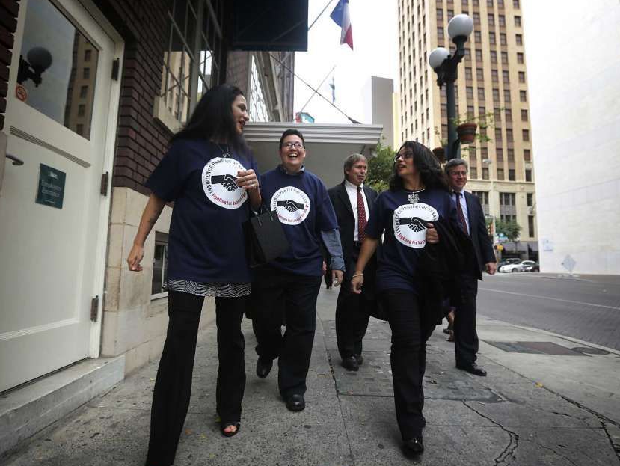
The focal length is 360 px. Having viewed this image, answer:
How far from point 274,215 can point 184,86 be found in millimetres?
3706

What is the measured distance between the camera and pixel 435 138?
45789mm

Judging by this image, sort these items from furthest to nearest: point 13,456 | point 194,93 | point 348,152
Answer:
point 348,152 → point 194,93 → point 13,456

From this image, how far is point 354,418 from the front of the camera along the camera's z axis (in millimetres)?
2401

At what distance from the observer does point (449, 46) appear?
5584cm

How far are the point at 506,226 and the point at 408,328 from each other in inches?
2213

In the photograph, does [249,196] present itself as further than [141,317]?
No

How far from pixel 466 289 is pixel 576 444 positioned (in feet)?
3.53

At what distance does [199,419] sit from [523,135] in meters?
62.8

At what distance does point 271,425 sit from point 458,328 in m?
2.17

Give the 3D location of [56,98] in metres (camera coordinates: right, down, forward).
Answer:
(-1.84, -0.98, 2.65)

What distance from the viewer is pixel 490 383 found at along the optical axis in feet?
10.5

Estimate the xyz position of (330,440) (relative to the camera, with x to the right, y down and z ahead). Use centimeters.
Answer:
(12, 120, 210)

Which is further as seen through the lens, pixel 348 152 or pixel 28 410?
pixel 348 152

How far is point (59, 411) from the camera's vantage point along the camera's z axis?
2.26 m

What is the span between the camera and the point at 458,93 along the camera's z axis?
5363 cm

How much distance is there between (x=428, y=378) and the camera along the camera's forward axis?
327cm

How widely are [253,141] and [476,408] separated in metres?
5.36

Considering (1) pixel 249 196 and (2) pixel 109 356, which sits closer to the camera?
(1) pixel 249 196

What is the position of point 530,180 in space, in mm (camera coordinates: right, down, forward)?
(33321, -7904, 54056)

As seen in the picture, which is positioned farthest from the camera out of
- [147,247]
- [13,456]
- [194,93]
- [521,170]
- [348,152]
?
[521,170]

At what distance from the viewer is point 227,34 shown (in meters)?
7.30

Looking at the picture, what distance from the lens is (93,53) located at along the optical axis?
3047 mm
